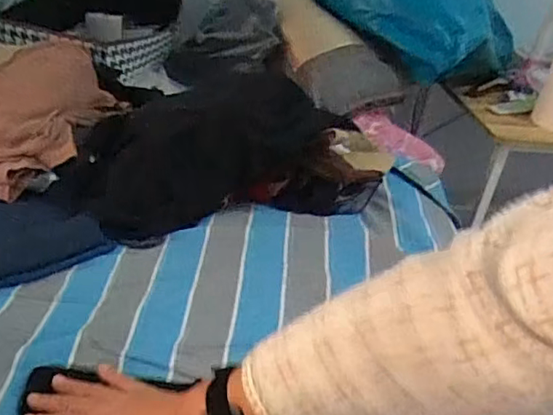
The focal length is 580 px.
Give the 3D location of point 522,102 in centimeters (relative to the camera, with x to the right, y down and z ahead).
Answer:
(52.8, -22.8, 133.5)

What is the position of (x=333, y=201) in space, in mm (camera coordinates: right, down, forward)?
(81, -9, 861)

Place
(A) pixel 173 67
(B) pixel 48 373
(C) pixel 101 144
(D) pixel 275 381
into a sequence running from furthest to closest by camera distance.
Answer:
(A) pixel 173 67 → (C) pixel 101 144 → (B) pixel 48 373 → (D) pixel 275 381

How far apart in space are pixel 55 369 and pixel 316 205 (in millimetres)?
441

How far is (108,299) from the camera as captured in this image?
666mm

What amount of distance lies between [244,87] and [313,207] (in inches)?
7.96

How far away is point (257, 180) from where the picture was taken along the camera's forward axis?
0.827 meters

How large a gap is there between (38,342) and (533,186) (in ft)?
4.323

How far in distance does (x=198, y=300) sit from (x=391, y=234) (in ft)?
1.128

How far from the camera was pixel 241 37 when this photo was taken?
45.85 inches

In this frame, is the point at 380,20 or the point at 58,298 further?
the point at 380,20

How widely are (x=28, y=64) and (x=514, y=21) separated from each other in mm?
1147

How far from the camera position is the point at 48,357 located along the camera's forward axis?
592 mm

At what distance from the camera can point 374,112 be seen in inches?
46.68

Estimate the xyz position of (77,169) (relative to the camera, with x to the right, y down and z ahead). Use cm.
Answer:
(-26.9, -5.2, 76.7)

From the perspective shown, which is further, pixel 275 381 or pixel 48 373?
pixel 48 373

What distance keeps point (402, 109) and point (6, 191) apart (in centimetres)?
80.8

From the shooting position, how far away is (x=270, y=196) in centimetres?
84.8

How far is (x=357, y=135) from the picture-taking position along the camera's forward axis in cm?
87.3

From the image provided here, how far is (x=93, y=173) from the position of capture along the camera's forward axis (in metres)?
0.776

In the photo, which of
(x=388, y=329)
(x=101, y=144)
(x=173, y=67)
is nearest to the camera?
(x=388, y=329)

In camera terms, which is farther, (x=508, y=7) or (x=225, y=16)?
(x=508, y=7)

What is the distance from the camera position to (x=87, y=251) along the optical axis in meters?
0.735
